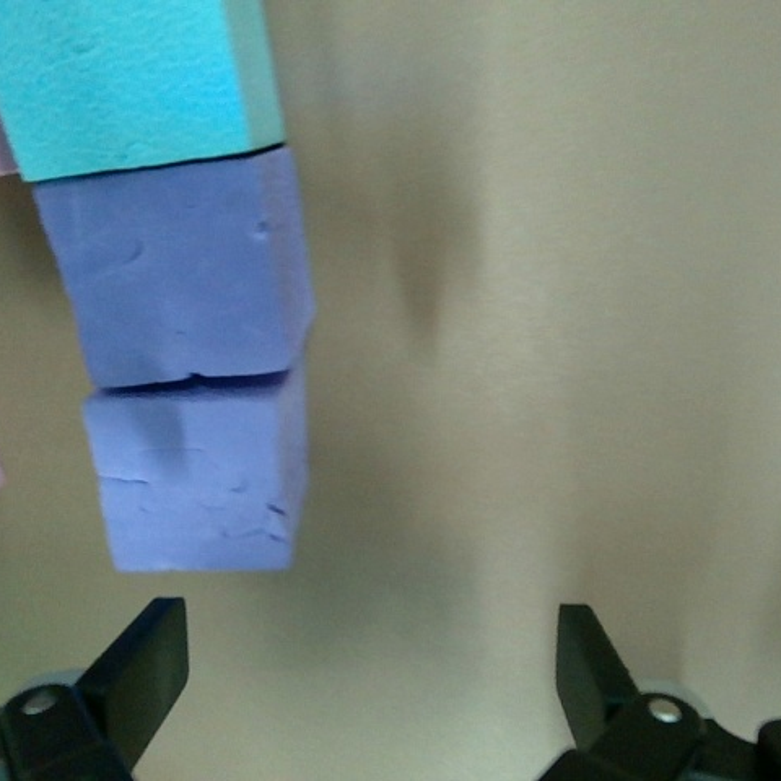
Distance the end effector must still advance to draw even with the purple block near (183,259)?
0.014 metres

The light blue block near (106,85) closer than 0.36 metres to the fingertips?
a) No
b) Yes
b)

how much do we shift the wrist sideways to center the fingers on the purple block near (183,259)
a) 0.052 metres to the right
b) 0.052 metres to the left
b)

